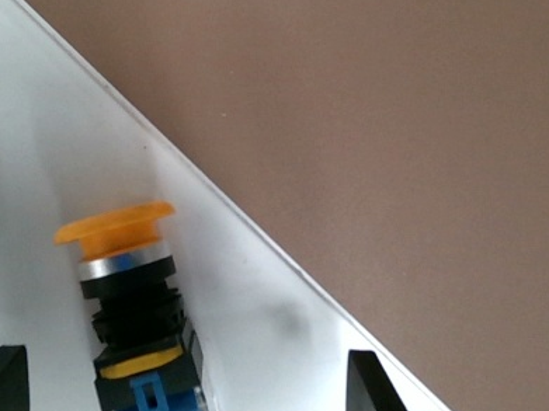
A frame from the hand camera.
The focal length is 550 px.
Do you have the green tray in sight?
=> Nope.
